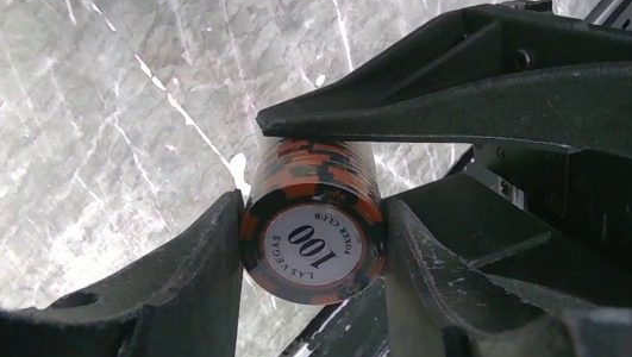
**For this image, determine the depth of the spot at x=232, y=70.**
31.6 centimeters

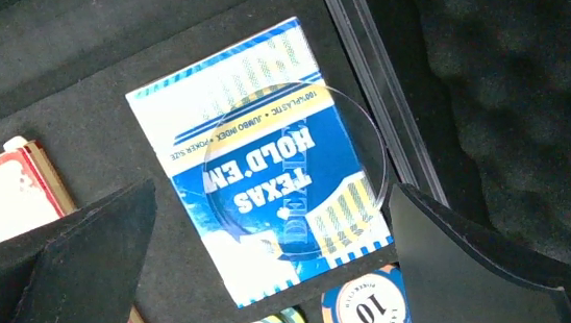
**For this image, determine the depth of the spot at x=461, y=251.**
8.9 centimeters

